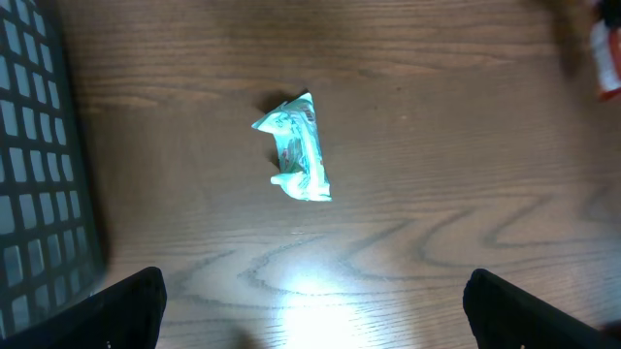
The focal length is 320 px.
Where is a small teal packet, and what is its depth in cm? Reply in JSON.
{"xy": [289, 122], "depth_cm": 36.2}
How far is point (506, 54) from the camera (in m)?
0.405
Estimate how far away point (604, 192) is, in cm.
41.8
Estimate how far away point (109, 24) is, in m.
0.359
